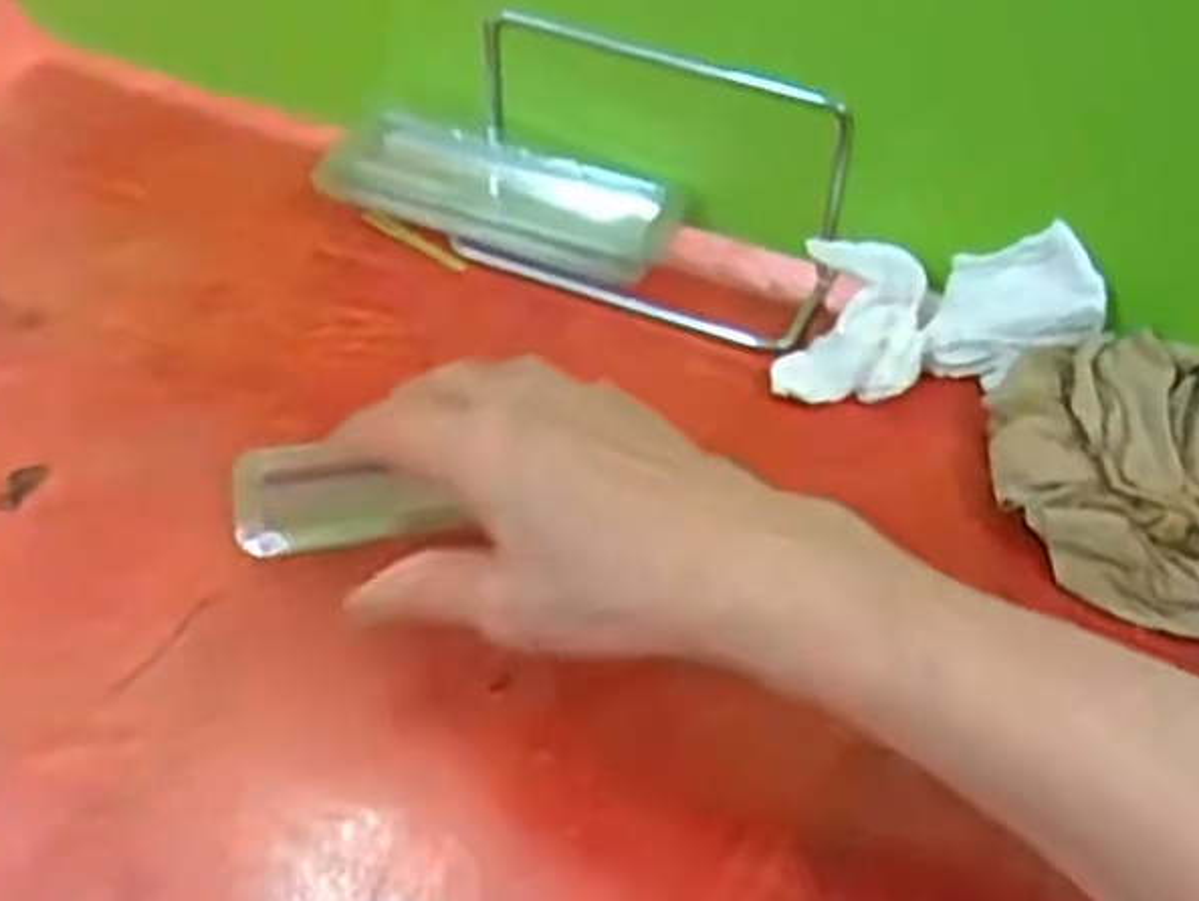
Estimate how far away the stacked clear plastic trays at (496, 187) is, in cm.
58.0
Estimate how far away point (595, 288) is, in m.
0.53
